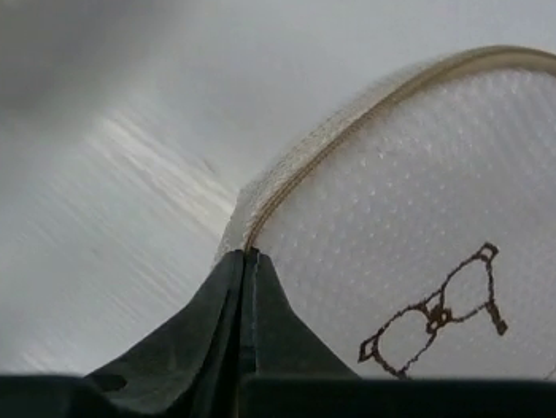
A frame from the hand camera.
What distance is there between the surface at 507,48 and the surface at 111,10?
Roughly 234 millimeters.
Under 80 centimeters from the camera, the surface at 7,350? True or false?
True.
